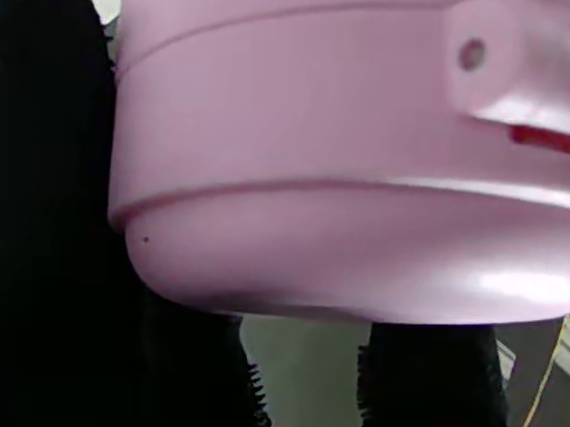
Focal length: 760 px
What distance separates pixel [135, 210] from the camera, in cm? It's about 8.3 cm away.
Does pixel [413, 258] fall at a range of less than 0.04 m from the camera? No.
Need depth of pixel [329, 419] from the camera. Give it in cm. Its depth is about 70.8 cm.
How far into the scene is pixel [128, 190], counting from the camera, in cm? It's roughly 8.2 cm from the lens.
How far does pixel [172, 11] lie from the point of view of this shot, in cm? Pixel [172, 11] sits about 8.0 cm away.
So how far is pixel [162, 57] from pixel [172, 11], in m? 0.005 m
